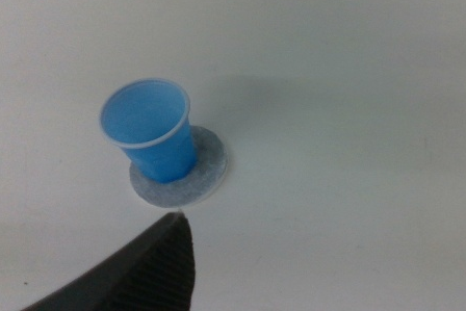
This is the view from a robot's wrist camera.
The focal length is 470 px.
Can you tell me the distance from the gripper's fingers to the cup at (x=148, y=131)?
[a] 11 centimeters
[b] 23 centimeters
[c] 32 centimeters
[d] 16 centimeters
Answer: c
